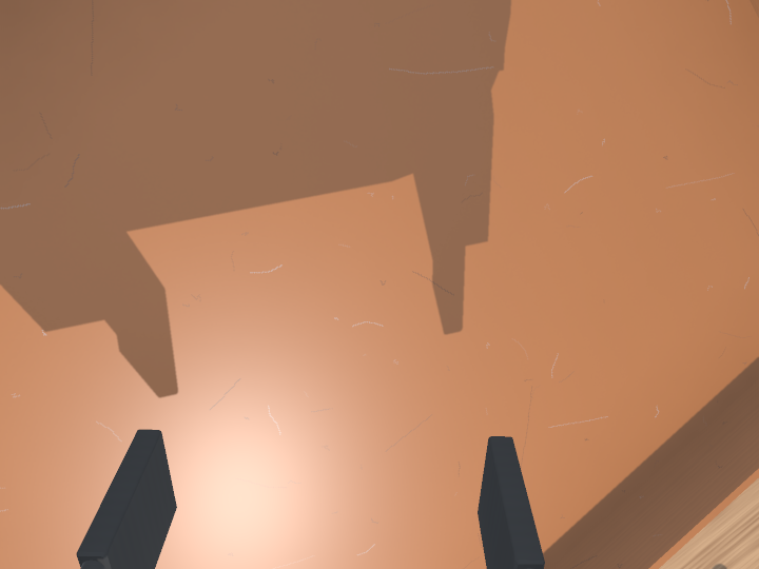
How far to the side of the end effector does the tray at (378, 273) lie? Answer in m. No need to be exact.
right 0.01 metres
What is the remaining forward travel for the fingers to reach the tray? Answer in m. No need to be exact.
about 0.05 metres
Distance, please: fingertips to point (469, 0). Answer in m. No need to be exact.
about 0.12 metres
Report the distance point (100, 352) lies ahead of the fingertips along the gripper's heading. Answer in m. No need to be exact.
about 0.03 metres
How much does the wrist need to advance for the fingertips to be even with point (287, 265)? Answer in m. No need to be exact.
about 0.04 metres
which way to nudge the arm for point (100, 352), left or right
left
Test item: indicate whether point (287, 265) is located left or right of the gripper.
left
